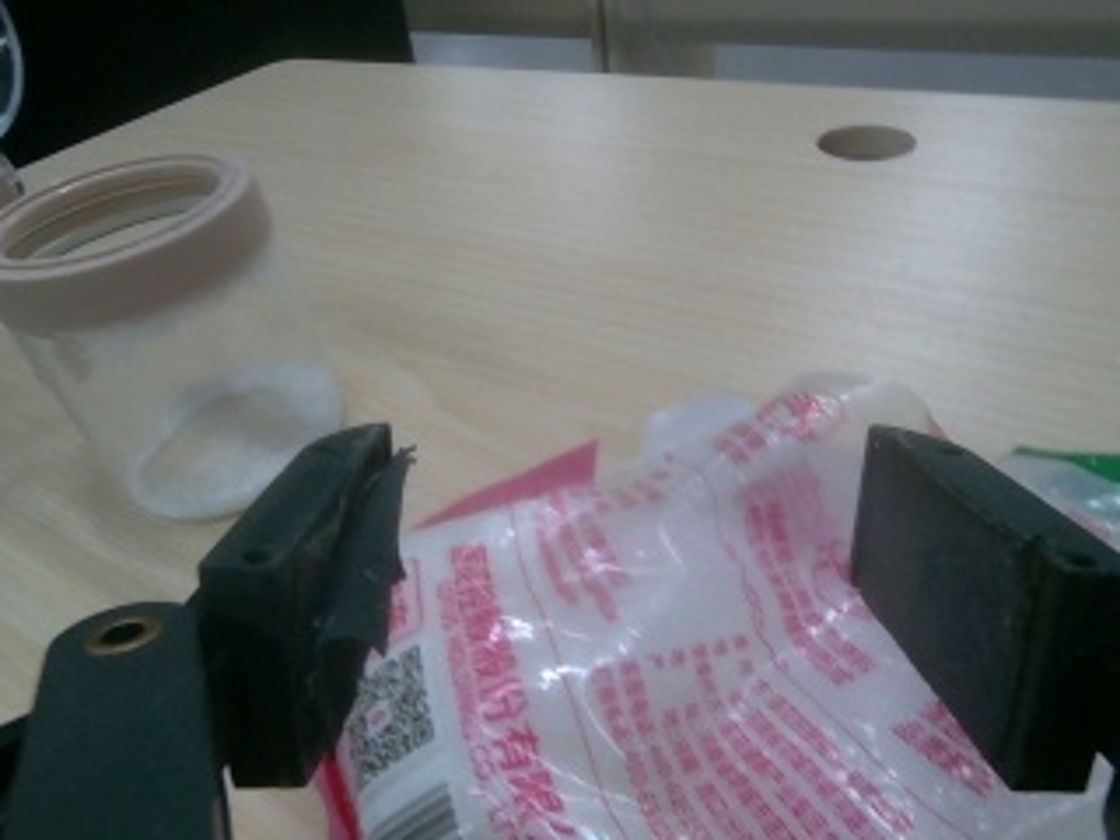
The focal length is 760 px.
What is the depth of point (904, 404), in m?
0.181
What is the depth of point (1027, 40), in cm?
135.9
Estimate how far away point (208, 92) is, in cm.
64.3
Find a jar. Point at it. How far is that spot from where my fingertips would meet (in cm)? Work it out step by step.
Where the fingertips would meet: at (615, 464), depth ≈ 11.2 cm
Jar: at (127, 271), depth ≈ 18.9 cm
Forward = object depth - fingertip depth = 18.9 - 11.2 = 7.7 cm
Right of the fingertips ≈ -11.5 cm
Down from the fingertips ≈ -4.4 cm
Distance = sqrt(forward^2 + right^2 + down^2) = sqrt(7.7^2 + (-11.5)^2 + (-4.4)^2) = 14.5 cm
